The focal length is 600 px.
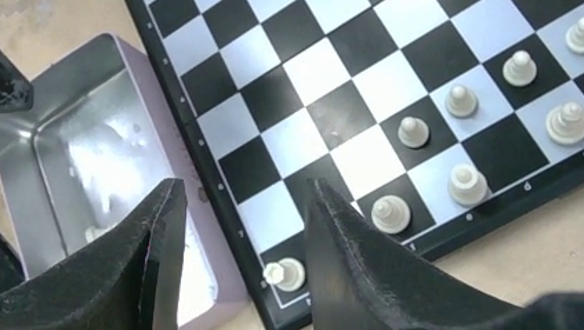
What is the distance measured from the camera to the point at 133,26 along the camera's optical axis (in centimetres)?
42.7

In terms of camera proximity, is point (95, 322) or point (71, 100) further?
point (71, 100)

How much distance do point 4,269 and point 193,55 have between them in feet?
0.672

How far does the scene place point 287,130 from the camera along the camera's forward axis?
0.354 m

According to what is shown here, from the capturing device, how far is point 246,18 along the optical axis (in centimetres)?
37.7

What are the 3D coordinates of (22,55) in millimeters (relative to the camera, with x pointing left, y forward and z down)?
(214, 457, -86)

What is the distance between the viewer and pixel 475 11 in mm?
331

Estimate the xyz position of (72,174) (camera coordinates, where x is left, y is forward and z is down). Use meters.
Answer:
(0.155, 0.415, 0.007)

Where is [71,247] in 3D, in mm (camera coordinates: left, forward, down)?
(151, 402, 56)

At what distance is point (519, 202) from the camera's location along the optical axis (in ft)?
1.004

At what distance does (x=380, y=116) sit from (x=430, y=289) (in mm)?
261

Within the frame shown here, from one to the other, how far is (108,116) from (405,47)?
8.23 inches

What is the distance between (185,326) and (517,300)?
0.176 m

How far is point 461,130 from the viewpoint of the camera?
0.321m

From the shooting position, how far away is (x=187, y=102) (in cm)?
38.0

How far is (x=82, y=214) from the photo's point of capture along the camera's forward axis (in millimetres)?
406

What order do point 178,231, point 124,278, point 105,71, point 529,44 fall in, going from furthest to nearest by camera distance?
point 105,71
point 529,44
point 178,231
point 124,278

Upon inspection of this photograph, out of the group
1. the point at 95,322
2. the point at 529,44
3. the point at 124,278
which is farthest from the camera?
the point at 529,44

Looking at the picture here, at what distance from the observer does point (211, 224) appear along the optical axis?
35.1 cm

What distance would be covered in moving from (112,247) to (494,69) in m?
0.271

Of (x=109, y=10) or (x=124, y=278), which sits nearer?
(x=124, y=278)

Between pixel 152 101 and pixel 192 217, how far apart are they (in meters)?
0.079

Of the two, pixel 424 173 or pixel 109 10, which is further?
pixel 109 10
